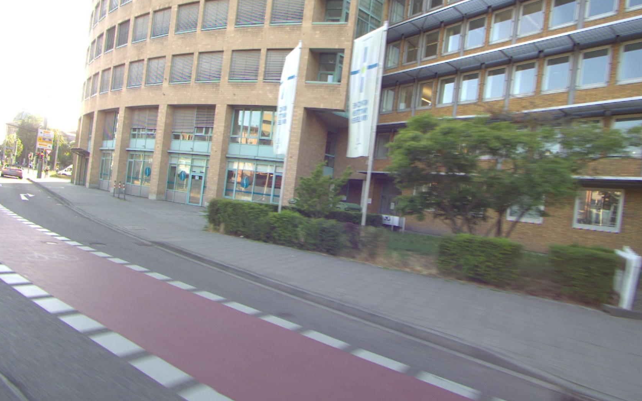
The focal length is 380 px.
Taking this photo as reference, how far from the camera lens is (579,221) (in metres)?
17.8

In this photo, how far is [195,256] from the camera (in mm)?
8661

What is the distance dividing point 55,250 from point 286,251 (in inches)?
204

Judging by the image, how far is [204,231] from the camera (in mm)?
13539

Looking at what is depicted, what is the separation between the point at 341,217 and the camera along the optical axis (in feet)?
63.9

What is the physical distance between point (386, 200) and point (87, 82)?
1265 inches

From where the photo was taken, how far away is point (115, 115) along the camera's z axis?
108 feet

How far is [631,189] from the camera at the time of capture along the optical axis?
16.0 metres

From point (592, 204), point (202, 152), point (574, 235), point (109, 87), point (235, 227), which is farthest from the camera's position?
point (109, 87)

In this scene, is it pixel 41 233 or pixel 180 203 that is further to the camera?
pixel 180 203

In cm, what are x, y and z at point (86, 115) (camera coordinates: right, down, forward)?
(-2356, -820, 3785)

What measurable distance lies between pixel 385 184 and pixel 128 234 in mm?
19531

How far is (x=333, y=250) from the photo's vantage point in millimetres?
10204

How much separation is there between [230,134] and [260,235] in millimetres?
15530

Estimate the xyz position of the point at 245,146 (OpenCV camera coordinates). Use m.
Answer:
(-5.00, -3.42, 25.11)

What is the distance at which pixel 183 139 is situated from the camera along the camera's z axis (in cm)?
2768

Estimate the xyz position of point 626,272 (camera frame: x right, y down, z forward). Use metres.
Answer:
(6.12, 1.38, 7.59)

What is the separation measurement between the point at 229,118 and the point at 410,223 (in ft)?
44.9

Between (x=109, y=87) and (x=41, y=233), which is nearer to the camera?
(x=41, y=233)

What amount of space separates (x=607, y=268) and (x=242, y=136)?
21644mm

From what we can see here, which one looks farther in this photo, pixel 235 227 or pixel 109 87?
pixel 109 87

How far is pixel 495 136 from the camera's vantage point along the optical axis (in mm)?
7991

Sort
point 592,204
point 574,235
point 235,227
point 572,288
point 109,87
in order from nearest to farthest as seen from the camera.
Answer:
point 572,288 < point 235,227 < point 574,235 < point 592,204 < point 109,87
